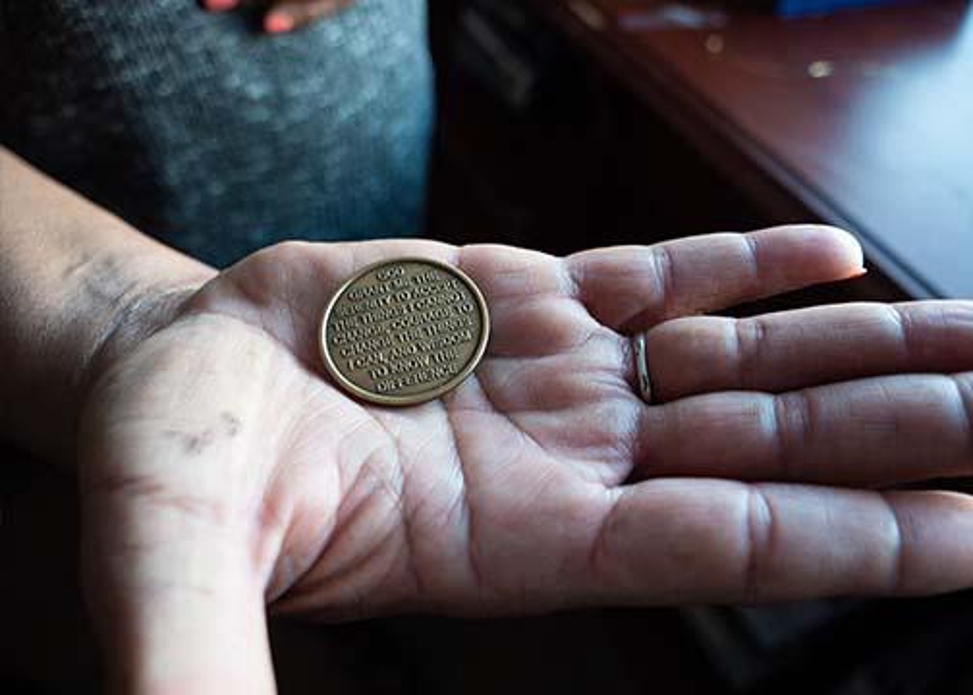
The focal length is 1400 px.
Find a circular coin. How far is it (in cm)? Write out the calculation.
Position in the image: (404, 333)
Endpoints: (323, 354), (485, 309)
Span in pixels = sqrt((485 - 323)^2 + (354 - 309)^2) = 168 px
Actual span ≈ 3.4 cm
Distance = focal length * actual span / span in pixels = 1400 * 3.4 / 168 = 28.3 cm
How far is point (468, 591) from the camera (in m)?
0.253
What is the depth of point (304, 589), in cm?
25.4
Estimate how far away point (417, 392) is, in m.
0.274
